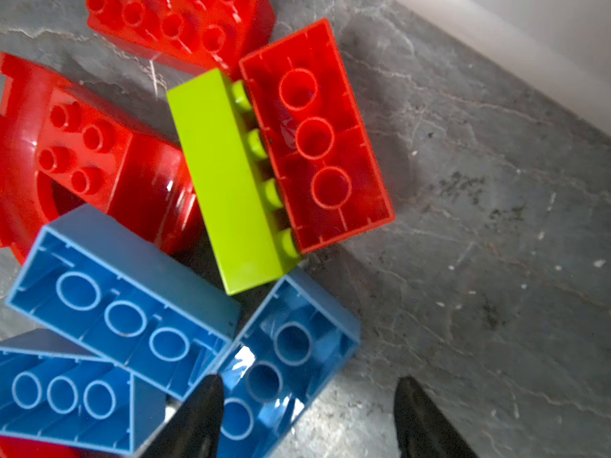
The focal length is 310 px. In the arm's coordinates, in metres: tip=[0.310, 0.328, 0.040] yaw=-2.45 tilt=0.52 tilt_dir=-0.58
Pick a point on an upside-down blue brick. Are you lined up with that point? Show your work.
Upside-down blue brick: at (288, 358)
Spot straight below the gripper: (311, 374)
Error right in the image: about -0.006 m
Error up in the image: about 0.007 m
Image right, in the arm's axes = (cos(yaw), sin(yaw)) = (cos(-2.45), sin(-2.45)) = (-0.770, -0.638)
Image up, in the arm's axes = (-sin(yaw), cos(yaw)) = (0.638, -0.770)
Move = error right * image right + error up * image up = -0.006 * (-0.770, -0.638) + 0.007 * (0.638, -0.770) = (0.009, -0.002) m
Target = tip + move = (0.310, 0.328) + (0.009, -0.002) = (0.319, 0.326) m
Length of the move = sqrt(0.009^2 + (-0.002)^2) = 0.009 m
Lined up (within 0.02 m)? 0.009 < 0.02, so yes
